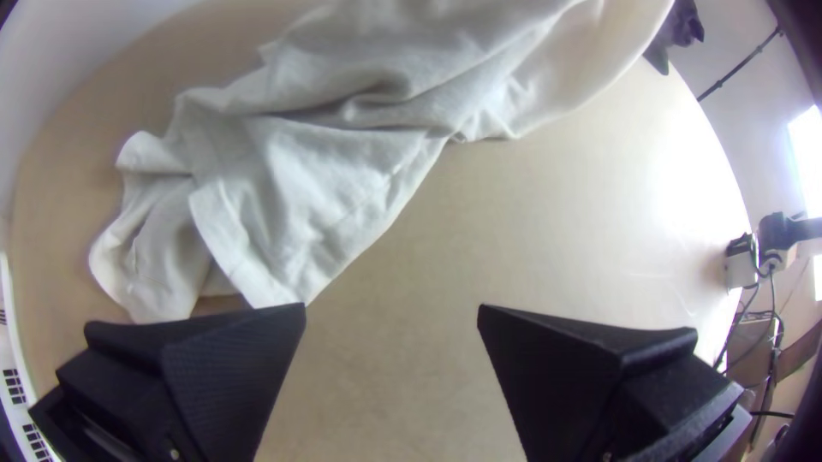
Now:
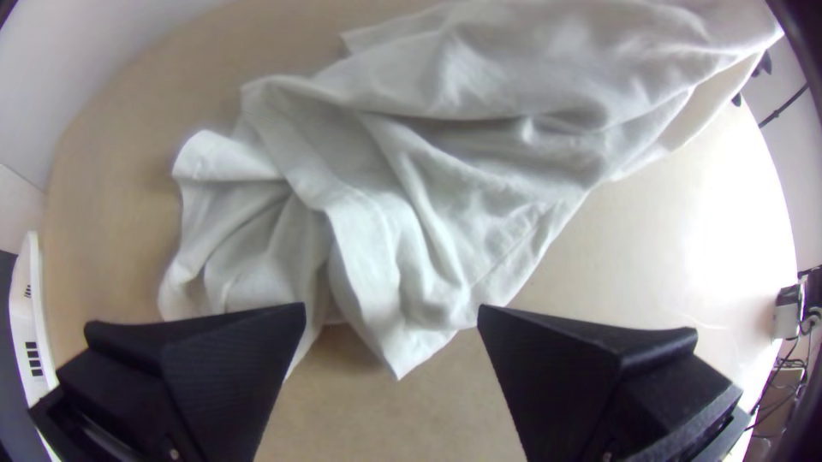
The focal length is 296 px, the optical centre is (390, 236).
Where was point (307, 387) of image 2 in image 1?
hidden
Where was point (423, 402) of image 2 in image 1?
[332, 347]
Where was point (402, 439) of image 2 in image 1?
[319, 386]
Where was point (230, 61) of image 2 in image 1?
[171, 70]
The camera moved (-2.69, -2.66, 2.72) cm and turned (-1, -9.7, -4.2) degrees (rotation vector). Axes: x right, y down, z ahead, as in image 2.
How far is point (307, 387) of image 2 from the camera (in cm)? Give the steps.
Match in image 1: hidden, so can't triangulate
Estimated depth ≈ 13.8 cm
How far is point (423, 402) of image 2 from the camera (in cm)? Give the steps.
Match in image 1: (332, 347)
Lens distortion: too large to triangulate
Estimated depth ≈ 13.4 cm
